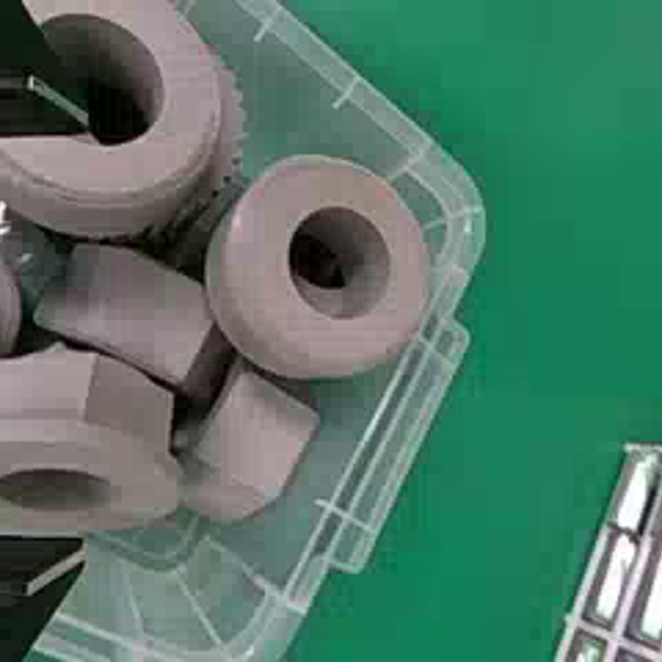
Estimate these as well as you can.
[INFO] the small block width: 5.3 cm.
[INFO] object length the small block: 7.8 cm.
